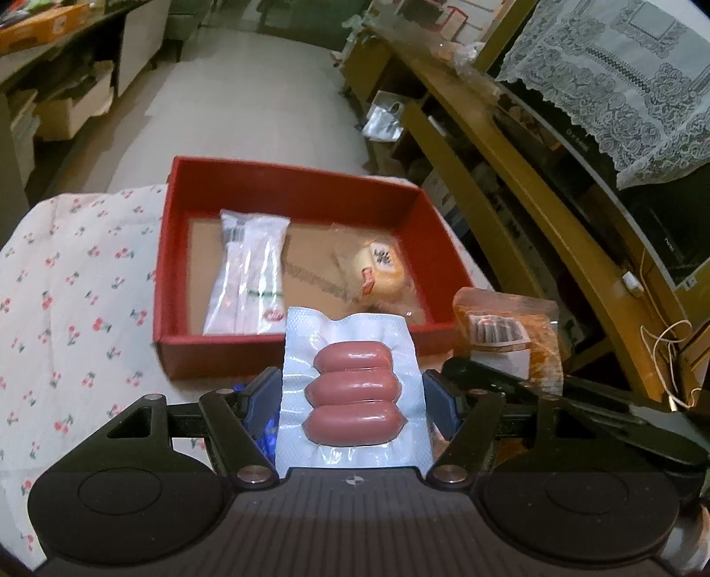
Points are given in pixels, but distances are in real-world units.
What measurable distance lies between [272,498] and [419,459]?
93 mm

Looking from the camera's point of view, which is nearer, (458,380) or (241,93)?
(458,380)

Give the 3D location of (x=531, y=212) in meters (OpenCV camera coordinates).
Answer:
(0.261, -0.132, 0.429)

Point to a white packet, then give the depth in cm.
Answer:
[248, 275], 27.5 cm

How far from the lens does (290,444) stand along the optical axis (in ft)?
0.429

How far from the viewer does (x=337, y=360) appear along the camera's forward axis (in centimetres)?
15.0

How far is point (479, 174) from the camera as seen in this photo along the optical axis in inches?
22.22

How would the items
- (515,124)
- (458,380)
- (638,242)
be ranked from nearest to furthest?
(458,380)
(638,242)
(515,124)

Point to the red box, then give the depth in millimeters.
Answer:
[293,202], 341 millimeters

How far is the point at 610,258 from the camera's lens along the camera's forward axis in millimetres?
500

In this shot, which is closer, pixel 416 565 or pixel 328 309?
pixel 416 565

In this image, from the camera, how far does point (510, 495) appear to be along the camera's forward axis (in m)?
0.050

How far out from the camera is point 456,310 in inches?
6.50

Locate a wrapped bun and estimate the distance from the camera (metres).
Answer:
(381, 266), 0.313 metres

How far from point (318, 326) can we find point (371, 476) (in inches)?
4.45

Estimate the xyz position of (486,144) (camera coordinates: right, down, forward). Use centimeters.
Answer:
(22.8, -27.4, 50.0)

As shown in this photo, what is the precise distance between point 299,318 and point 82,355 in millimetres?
190

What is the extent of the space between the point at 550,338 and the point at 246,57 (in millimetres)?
1878

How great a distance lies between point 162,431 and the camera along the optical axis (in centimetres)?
6.9

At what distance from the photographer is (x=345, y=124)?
1.191m

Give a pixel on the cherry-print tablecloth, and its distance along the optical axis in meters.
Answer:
[75, 284], 0.215 meters
